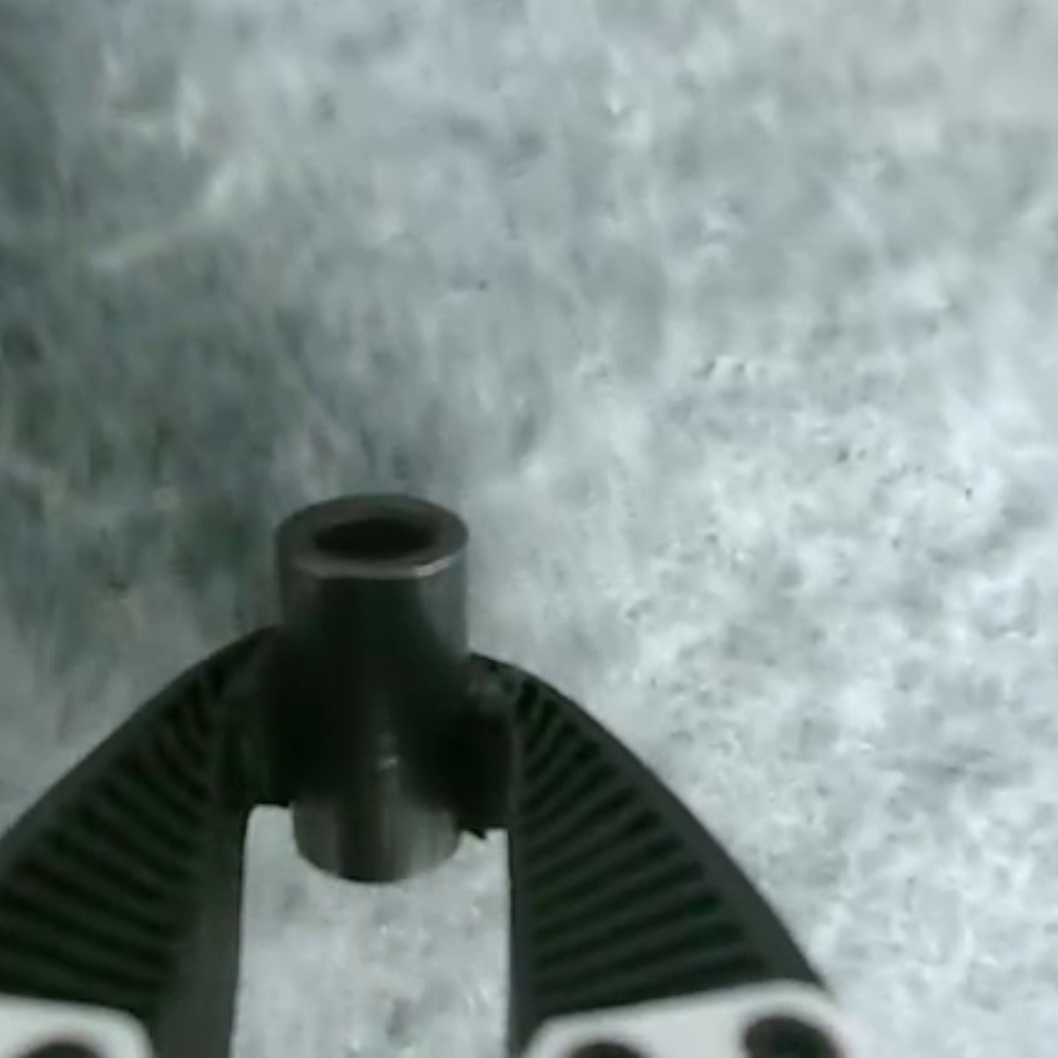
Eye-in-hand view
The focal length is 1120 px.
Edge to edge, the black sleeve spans 2.0 centimetres.
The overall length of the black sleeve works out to 3.9 centimetres.
